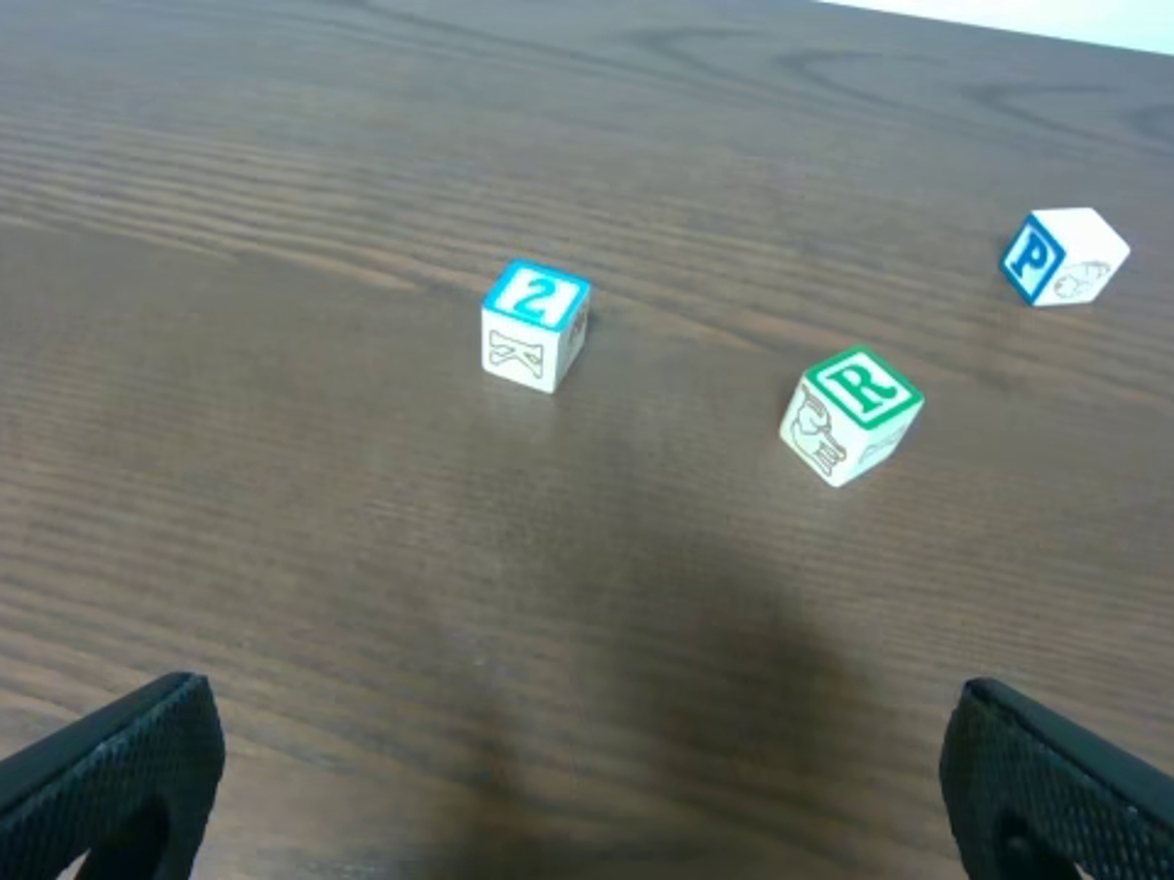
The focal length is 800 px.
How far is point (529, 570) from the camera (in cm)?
23.8
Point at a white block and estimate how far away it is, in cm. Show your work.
Position in the image: (539, 297)
Endpoints: (513, 380), (552, 270)
Apparent span = √((552 - 513)² + (380 - 270)²) = 117 px
Real span ≈ 4.1 cm
Depth = focal length · real span / apparent span = 800 · 4.1 / 117 = 28.0 cm
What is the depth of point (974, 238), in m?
0.366
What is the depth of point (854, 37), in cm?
49.0
